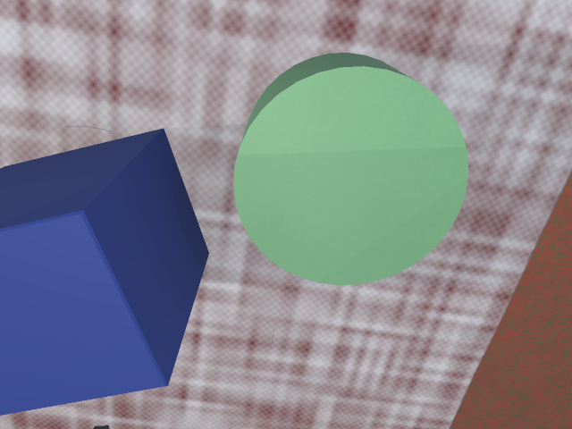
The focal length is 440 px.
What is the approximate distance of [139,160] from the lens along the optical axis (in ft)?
0.34

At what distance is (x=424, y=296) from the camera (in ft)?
0.50

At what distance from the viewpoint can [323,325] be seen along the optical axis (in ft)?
0.52

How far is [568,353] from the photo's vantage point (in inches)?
55.00

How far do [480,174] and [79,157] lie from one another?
11.4 cm

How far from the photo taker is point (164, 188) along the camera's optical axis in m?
0.12

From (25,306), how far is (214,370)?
9.5cm

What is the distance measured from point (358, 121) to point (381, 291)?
7.4cm

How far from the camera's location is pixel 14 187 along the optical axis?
103mm

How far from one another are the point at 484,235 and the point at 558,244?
1.29 meters

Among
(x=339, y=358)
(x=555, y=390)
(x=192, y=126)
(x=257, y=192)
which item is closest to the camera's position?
(x=257, y=192)

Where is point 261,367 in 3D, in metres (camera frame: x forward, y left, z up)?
(0.166, 0.009, -0.058)

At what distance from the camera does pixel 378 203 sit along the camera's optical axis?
0.10 metres

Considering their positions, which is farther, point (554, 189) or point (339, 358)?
point (339, 358)

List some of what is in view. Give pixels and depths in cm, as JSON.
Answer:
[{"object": "block", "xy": [95, 272], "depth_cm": 8.1}, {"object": "cylinder", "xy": [349, 171], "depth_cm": 10.1}]

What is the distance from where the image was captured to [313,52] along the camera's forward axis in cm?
11.7

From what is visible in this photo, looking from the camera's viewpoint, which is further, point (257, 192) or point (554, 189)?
point (554, 189)

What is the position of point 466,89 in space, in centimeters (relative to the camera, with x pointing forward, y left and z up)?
(12.1, -5.0, 3.4)
